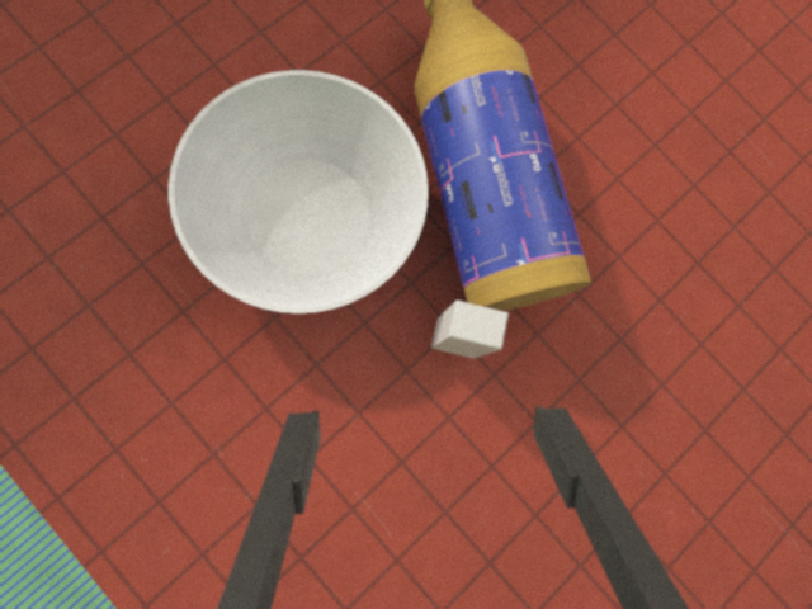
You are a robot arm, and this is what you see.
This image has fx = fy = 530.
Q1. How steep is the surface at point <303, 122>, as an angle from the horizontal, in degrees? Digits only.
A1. 55

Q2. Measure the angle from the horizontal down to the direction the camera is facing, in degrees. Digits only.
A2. 79

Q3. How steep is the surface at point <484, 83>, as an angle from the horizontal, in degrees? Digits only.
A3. 9

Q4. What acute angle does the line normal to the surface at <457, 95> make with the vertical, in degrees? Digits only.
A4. 35

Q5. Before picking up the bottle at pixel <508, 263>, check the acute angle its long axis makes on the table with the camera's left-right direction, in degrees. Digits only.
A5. 77

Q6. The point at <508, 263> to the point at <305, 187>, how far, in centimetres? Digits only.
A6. 14

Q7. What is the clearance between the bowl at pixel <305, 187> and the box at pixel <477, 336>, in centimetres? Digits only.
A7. 3

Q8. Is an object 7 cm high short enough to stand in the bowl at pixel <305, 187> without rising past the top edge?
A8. no

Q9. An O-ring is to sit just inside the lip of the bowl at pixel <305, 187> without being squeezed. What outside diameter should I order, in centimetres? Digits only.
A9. 13

